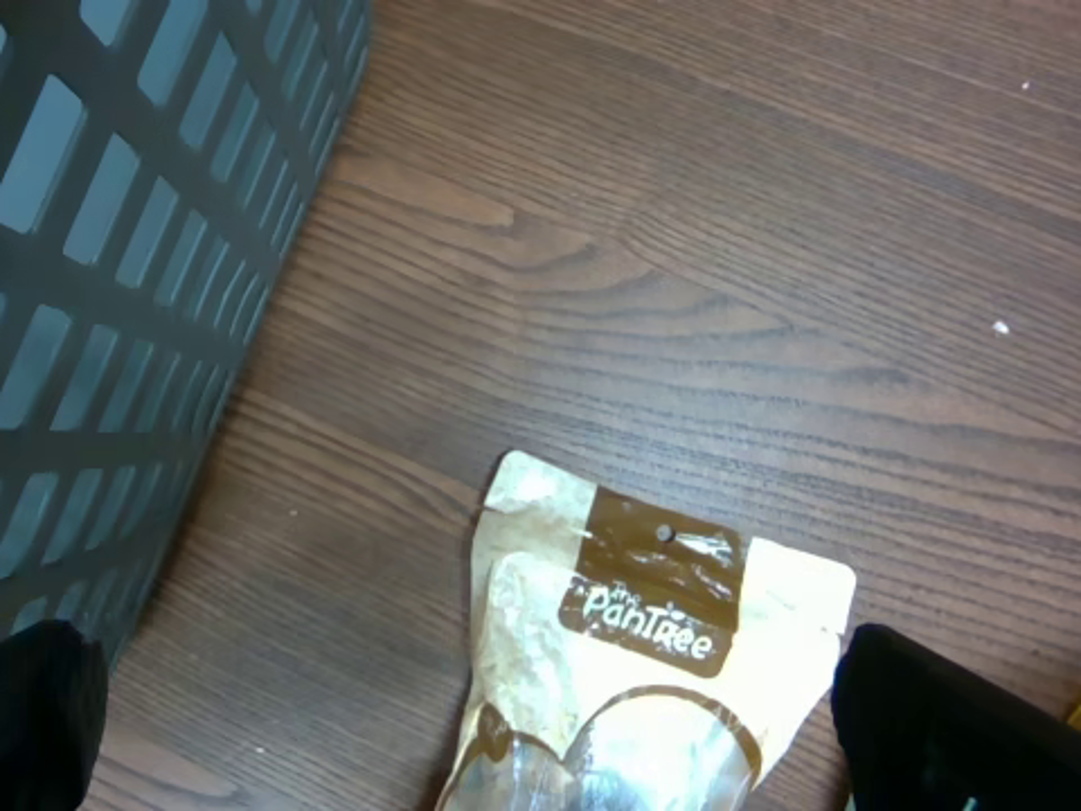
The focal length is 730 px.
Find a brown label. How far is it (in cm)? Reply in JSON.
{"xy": [654, 593], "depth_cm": 30.2}
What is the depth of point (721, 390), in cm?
32.4
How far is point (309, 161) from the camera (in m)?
0.29
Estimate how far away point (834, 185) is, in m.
0.33
